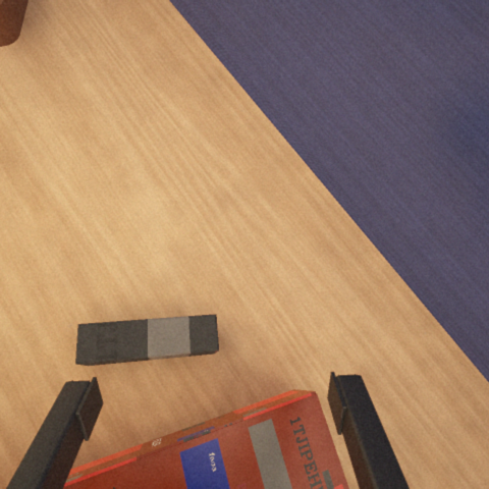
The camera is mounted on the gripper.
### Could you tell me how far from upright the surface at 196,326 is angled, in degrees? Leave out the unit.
90

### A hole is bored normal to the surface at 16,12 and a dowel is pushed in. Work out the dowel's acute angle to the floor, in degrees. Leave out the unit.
0

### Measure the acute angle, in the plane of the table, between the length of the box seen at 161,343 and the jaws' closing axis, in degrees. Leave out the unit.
5

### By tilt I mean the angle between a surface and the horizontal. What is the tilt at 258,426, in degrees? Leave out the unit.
0

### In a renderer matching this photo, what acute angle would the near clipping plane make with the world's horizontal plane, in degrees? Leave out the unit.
24

